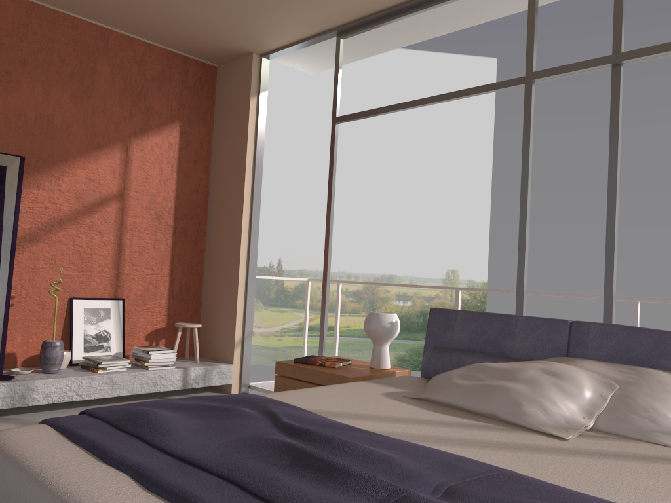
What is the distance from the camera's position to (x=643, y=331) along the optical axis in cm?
263

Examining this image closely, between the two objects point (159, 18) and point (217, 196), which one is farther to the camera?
point (217, 196)

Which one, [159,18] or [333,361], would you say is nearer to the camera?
[333,361]

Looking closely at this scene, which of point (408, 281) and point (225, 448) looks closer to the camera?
point (225, 448)

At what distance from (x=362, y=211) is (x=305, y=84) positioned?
5.42m

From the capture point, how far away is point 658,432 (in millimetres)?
2120

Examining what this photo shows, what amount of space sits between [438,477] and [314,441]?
0.38 metres

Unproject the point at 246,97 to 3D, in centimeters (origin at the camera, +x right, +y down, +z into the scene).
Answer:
(-83, -143, 542)

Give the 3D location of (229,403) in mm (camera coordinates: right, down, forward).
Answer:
(-411, 585, 2241)

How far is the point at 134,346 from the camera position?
5197 millimetres

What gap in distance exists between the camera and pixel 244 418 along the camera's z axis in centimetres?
197

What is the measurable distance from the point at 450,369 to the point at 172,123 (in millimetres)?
3696

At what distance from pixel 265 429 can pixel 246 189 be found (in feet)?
12.2

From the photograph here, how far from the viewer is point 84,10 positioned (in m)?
4.73

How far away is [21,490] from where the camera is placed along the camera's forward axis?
57.6 inches

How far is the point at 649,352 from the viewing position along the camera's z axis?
8.49ft

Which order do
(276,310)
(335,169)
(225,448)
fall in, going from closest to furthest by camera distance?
(225,448) → (335,169) → (276,310)

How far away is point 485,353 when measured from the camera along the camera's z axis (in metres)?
3.00

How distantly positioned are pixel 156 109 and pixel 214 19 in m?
1.06

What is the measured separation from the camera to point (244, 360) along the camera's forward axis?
210 inches

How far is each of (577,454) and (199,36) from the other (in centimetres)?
456

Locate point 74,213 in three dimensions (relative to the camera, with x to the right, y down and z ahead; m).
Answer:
(-2.16, -0.31, 4.82)

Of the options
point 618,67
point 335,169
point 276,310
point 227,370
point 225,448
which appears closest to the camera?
point 225,448
